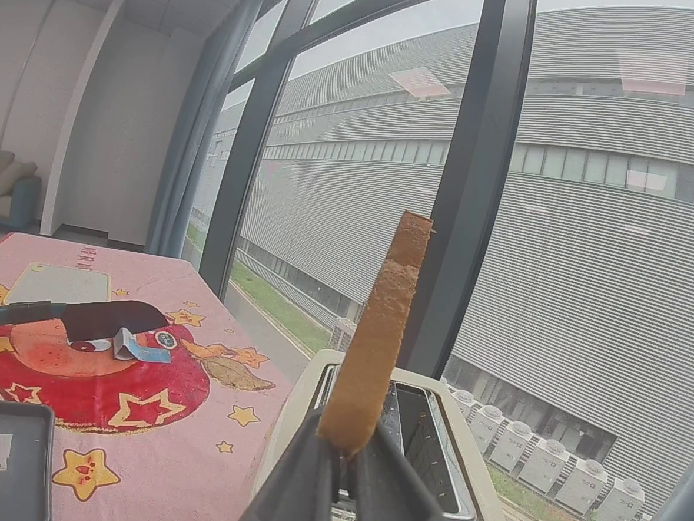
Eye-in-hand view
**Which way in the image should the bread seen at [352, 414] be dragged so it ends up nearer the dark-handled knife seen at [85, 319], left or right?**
left

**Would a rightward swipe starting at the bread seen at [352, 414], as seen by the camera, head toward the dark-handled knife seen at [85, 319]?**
no

